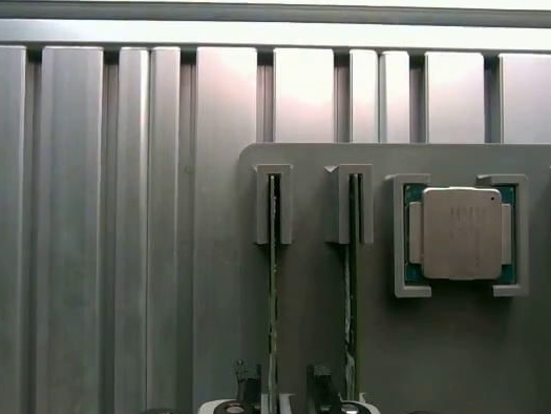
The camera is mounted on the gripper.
Can you tell me which is farther away, the ram @ (273,277) or pixel (522,85)? pixel (522,85)
How far from the ram @ (273,277) is the grey holder @ (432,363)? I need it in inches. Roughly is fine. approx. 4 inches
What's the distance from my viewpoint to the processor @ (461,234)? I need it in inches. Roughly is fine. approx. 8 inches
Quick check: how far is pixel (367,391) from the processor @ (461,234)? I need it in inches. Roughly is fine. approx. 3 inches
Is the camera more than 10 inches away from the grey holder @ (432,363)? no
how far away is pixel (83,247) from the camera in this shot
I need it in inches. Roughly is fine. approx. 8 inches
Does the gap between the lens and pixel (214,287) exceed 4 inches? yes
